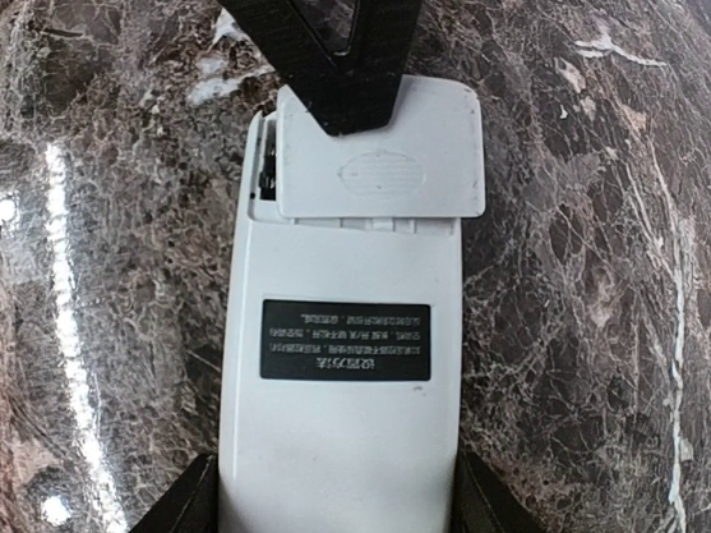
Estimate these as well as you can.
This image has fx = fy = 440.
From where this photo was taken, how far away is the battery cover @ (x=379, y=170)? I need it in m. 0.098 meters
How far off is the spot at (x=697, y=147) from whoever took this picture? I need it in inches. 6.4 inches
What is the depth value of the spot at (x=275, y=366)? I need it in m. 0.089 meters
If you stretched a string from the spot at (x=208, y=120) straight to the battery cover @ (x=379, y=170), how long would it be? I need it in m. 0.053 meters
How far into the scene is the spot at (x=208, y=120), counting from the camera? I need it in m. 0.114 meters
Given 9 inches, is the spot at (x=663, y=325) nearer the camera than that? yes
